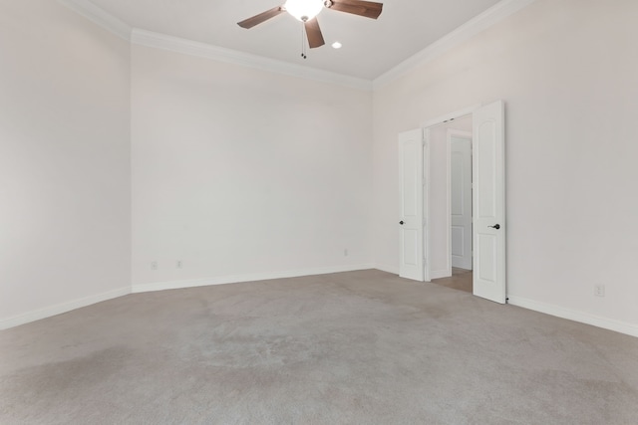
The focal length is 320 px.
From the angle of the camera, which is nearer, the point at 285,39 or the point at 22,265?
the point at 22,265

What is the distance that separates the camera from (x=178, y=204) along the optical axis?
15.3ft

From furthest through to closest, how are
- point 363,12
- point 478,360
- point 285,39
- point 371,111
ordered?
point 371,111
point 285,39
point 363,12
point 478,360

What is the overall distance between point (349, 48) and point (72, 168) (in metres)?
3.96

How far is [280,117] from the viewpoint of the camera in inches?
213

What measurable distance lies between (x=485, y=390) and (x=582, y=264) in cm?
206

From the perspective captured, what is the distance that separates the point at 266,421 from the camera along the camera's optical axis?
5.56 ft

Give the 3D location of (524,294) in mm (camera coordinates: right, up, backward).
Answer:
(2330, -925, -3674)

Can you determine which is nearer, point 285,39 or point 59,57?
point 59,57

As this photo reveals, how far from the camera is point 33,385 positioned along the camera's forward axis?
6.72ft

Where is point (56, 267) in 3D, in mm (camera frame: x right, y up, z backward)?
(-2843, -593, -3514)

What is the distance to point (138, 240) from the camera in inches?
175

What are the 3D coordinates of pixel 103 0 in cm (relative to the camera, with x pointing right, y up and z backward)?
(-247, 243, -372)

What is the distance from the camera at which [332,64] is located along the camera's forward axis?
5.39 m

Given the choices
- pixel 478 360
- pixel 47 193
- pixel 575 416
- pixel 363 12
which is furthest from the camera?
pixel 47 193

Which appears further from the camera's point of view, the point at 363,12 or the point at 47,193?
the point at 47,193

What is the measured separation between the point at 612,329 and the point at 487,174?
195 centimetres

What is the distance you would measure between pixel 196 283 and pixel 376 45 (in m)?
4.38

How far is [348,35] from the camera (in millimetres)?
4449

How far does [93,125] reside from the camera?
3908 millimetres

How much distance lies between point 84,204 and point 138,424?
3.05 metres

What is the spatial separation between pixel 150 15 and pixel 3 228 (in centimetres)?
290

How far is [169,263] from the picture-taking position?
15.2 ft
